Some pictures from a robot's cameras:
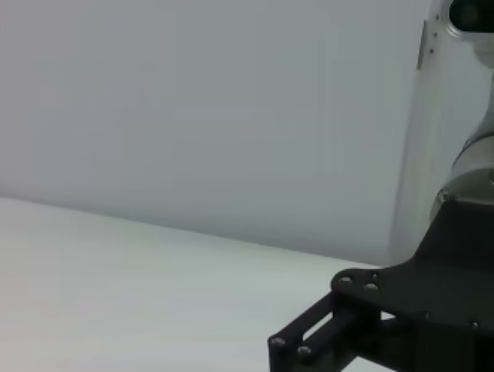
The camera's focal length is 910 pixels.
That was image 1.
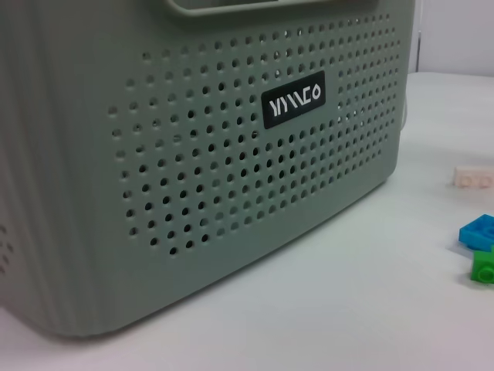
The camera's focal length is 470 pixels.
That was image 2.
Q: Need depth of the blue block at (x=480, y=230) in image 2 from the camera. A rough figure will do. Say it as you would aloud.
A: Thirty-two centimetres
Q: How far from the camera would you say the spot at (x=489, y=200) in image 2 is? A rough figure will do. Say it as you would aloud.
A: Thirty-eight centimetres
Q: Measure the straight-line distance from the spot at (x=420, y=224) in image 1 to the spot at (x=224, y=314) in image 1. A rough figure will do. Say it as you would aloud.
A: Twenty-seven centimetres
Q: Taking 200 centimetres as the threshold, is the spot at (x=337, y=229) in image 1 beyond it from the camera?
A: No
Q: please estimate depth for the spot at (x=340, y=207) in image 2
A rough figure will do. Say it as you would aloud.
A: Thirty-five centimetres
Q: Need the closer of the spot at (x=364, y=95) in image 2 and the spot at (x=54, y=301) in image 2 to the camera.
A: The spot at (x=54, y=301) in image 2
